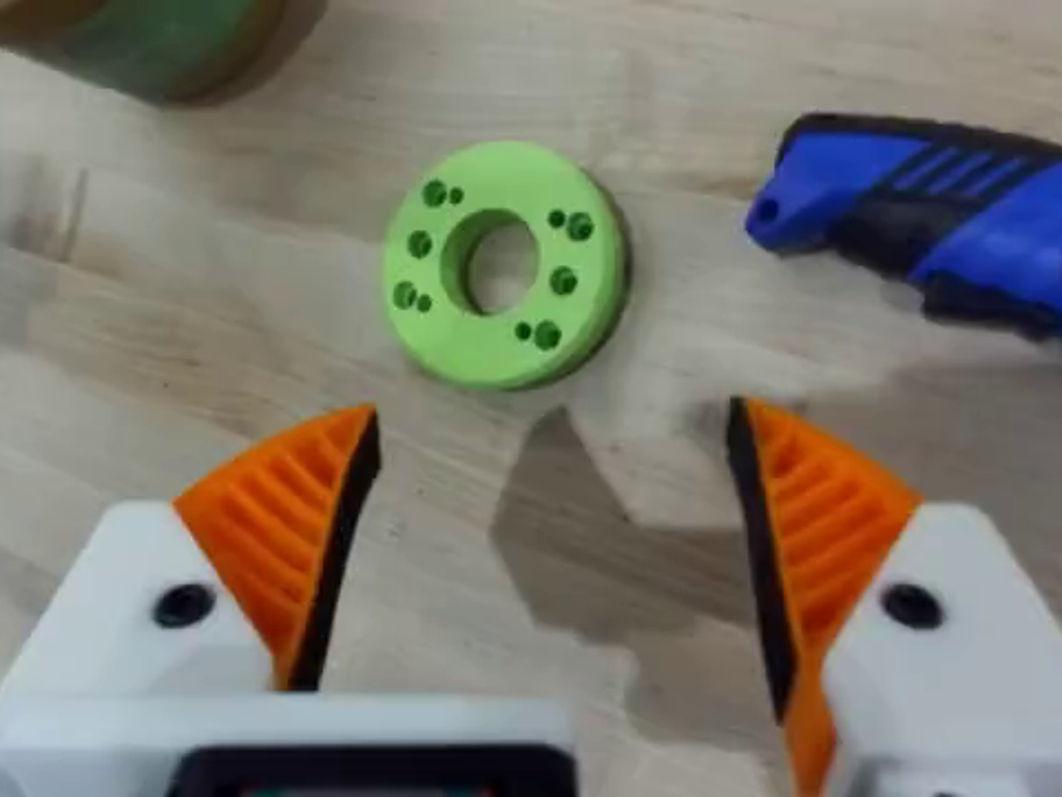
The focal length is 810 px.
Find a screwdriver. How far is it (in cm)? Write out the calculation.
Location: (1016, 226)
Edges: (981, 323), (1029, 139)
Size in pixels = sqrt((1029 - 981)^2 + (323 - 139)^2) = 190 px
Actual size ≈ 5.2 cm
Distance from the camera = focal length * actual size / size in pixels = 810 * 5.2 / 190 = 22.2 cm
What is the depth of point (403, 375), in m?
0.315
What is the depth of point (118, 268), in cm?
36.9
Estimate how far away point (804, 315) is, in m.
0.266
